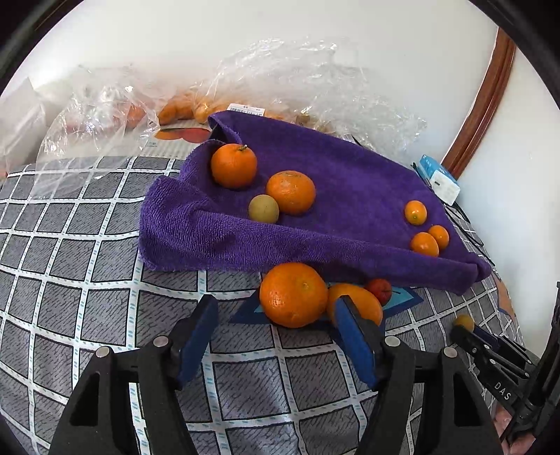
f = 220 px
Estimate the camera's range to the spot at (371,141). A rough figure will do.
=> Approximately 32 cm.
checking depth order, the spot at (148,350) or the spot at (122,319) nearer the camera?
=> The spot at (148,350).
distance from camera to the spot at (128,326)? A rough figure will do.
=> Approximately 9 cm.
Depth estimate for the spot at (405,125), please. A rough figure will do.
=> Approximately 31 cm.
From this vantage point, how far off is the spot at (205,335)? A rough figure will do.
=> Approximately 9 cm.
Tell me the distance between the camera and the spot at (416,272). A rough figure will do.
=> Approximately 16 cm.
